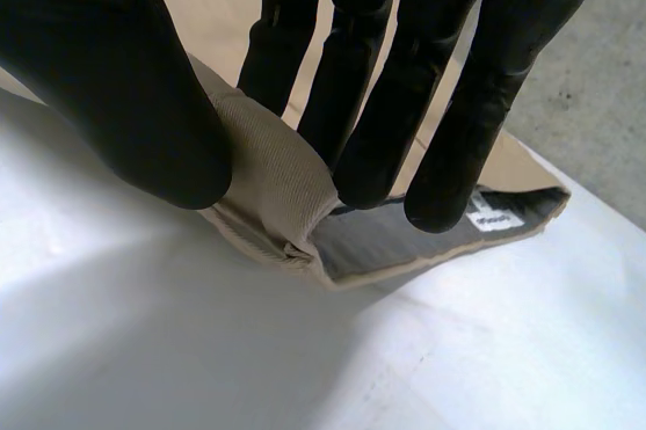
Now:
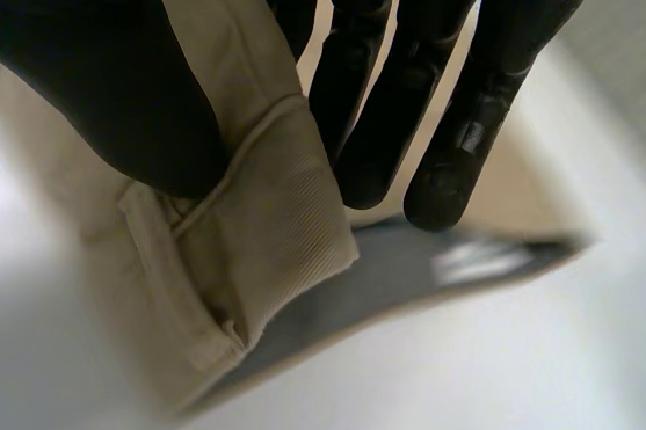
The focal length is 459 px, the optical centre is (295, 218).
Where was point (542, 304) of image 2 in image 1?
[579, 333]
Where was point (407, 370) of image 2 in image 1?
out of view
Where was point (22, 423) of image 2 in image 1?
out of view
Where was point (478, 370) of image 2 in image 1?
out of view
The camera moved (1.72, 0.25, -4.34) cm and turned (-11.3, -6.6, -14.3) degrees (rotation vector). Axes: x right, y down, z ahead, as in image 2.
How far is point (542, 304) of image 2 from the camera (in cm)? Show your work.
In image 1: (579, 333)
Lens distortion: small
With the camera's turn undone = (579, 333) rotated by (11.3, 6.6, 14.3) degrees = (614, 321)
Disparity in x = 614 - 542 = 72 px
Pixels from centre = 614 - 295 = 319 px
Depth = (focal length * move right - pixels from centre * move ahead) / disparity = (459 * 1.72 - 319 * (-4.34)) / 72 = (789.48 - (-1384.46)) / 72 = 2173.94 / 72 = 30.2 cm
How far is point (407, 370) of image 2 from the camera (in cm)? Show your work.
In image 1: out of view, so can't triangulate
Depth: about 21.2 cm
